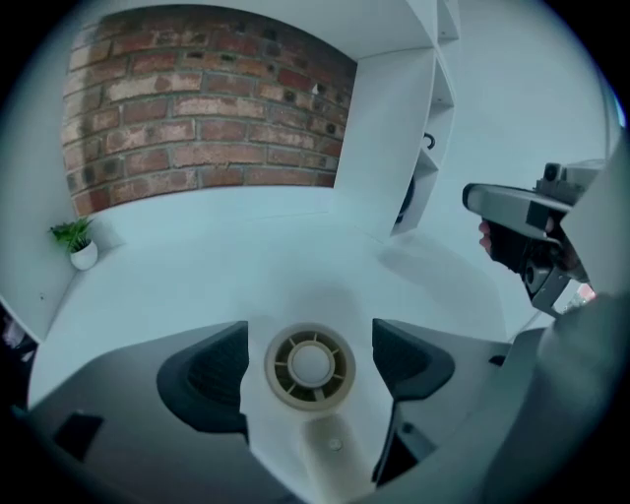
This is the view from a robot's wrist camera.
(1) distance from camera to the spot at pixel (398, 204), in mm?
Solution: 331
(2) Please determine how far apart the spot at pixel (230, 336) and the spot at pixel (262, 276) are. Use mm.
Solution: 154
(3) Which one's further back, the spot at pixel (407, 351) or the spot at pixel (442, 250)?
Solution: spot at pixel (442, 250)
